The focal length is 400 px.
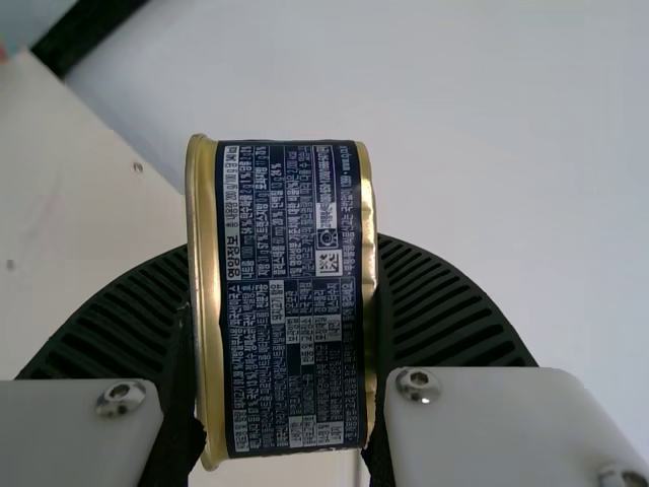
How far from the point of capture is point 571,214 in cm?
61.5

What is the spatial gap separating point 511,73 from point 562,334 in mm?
526

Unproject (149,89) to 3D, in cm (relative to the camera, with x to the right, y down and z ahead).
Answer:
(-22.8, -19.1, 51.0)

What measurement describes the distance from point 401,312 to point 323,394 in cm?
3.0

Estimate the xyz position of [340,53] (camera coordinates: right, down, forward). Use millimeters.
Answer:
(19, -224, 479)

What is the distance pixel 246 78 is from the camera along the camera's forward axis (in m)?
0.498

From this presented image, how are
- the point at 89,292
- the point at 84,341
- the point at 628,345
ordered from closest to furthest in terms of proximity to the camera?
the point at 84,341 < the point at 89,292 < the point at 628,345

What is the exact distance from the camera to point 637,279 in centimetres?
67.1

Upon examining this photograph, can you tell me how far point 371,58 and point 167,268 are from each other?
447mm

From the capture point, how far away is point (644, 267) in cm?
65.4

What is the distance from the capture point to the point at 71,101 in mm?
457

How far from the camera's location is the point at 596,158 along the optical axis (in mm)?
565

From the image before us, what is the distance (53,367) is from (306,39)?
1.538 ft

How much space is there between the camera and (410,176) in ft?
1.957

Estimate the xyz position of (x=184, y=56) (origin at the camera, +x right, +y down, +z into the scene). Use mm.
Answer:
(-172, -221, 479)

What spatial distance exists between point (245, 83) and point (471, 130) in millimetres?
310

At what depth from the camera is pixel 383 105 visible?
522 millimetres

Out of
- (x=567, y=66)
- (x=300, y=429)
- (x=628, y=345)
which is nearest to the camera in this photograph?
(x=300, y=429)

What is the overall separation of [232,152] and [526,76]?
51.2cm

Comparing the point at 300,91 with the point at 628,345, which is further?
the point at 628,345

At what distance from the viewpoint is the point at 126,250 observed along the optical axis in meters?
0.464

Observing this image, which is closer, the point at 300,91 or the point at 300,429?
the point at 300,429

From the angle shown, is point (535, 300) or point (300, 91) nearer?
point (300, 91)
